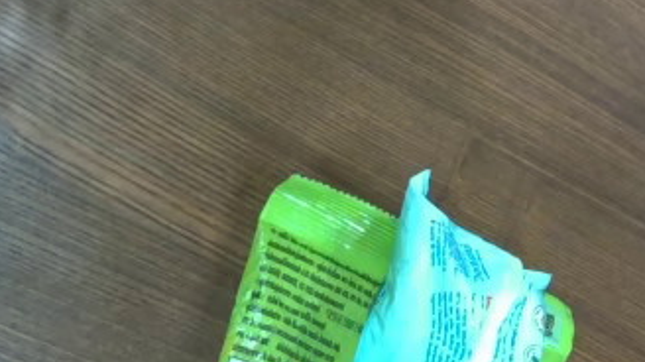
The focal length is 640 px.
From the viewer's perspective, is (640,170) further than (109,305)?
Yes

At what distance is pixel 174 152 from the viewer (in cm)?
24.0

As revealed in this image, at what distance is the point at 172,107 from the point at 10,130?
0.057 m

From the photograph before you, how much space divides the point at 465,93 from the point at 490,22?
39 mm

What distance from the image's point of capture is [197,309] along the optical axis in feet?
0.749

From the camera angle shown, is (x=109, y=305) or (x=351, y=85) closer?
(x=109, y=305)

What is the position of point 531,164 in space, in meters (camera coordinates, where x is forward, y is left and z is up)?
(0.289, -0.093, 0.007)

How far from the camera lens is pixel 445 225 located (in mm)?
225

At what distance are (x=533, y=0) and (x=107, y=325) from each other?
0.789 feet

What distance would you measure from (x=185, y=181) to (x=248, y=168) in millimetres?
25

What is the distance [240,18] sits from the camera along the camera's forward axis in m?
0.263

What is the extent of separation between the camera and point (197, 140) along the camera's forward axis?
0.245 metres

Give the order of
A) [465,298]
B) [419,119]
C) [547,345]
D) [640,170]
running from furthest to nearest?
[640,170] → [419,119] → [547,345] → [465,298]

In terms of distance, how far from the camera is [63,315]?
0.703 ft

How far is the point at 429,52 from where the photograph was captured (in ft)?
0.941

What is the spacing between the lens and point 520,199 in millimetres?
282

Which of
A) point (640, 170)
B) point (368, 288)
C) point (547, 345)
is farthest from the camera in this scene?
point (640, 170)

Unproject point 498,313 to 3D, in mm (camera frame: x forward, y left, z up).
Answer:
(210, -58, -44)

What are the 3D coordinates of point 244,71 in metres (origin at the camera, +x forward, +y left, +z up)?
(0.258, 0.031, 0.043)

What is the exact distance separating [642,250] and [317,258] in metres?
0.164

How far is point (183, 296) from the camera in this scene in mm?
228

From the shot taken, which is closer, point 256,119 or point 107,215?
point 107,215

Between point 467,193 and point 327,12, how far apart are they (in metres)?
0.097
